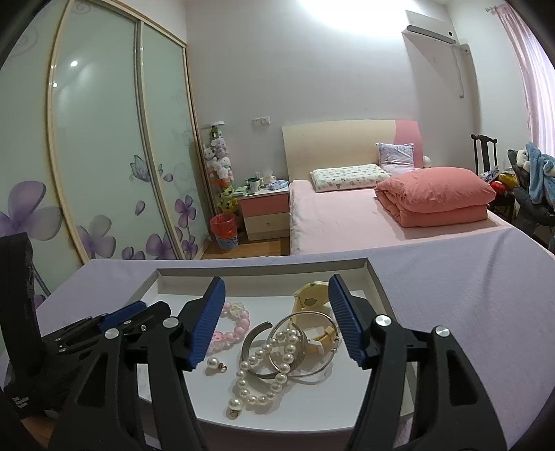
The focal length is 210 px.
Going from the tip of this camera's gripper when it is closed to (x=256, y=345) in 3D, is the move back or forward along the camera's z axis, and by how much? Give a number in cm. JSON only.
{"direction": "forward", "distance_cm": 7.5}

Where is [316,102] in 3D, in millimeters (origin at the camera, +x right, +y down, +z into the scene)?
(388, -1216, 1838)

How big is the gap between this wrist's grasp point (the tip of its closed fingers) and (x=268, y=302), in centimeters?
15.0

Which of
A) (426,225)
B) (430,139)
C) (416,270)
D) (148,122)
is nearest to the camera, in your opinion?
(416,270)

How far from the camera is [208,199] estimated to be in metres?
2.236

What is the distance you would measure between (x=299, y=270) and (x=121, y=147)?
52.59 inches

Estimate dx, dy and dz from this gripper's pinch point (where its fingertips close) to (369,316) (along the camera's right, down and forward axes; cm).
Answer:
(3.8, 0.2, -5.1)

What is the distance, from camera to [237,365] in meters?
0.180

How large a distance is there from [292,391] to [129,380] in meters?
0.148

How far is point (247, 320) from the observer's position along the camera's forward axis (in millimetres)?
228

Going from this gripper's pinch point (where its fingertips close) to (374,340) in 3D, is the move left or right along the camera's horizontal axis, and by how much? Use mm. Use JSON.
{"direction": "right", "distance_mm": 36}

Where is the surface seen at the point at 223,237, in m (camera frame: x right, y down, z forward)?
(-0.494, 0.106, 1.938)

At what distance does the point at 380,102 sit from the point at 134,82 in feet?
7.301

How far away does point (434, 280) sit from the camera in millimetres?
235

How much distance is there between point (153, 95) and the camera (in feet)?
4.087

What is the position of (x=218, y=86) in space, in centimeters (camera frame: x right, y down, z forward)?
(-60.8, -143.7, 182.4)

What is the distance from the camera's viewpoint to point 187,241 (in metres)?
1.726

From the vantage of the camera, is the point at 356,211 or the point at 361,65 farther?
the point at 361,65

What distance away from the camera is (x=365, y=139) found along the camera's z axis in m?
1.874

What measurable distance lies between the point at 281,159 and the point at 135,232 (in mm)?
1514

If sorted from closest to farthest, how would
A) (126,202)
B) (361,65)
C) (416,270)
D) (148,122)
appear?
(416,270), (126,202), (148,122), (361,65)

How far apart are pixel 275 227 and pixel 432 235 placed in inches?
54.33

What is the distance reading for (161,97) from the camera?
1.362 metres

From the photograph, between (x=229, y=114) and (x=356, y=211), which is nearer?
(x=356, y=211)

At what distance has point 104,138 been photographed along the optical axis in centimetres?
84.8

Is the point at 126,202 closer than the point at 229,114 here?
Yes

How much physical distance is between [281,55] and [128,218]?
79.21 inches
